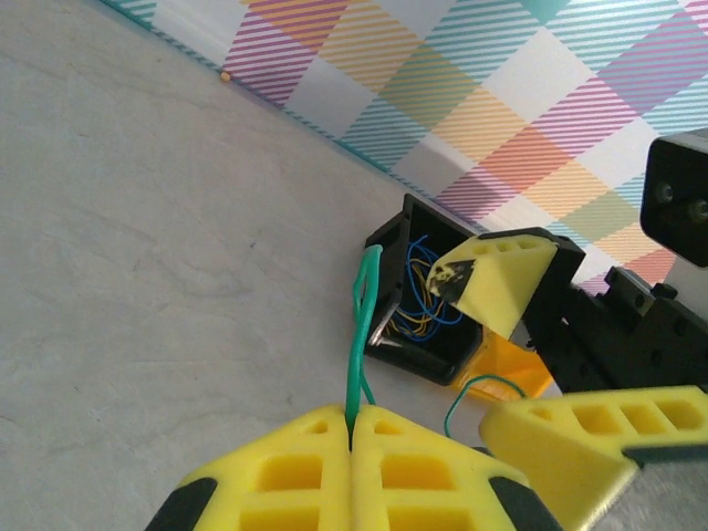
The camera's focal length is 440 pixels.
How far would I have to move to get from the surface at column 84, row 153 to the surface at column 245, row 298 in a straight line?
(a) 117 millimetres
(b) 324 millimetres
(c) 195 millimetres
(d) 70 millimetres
c

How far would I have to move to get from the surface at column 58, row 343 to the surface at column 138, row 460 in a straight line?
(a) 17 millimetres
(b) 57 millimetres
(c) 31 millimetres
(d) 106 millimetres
d

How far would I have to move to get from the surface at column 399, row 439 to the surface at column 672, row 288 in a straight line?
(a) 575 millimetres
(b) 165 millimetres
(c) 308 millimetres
b

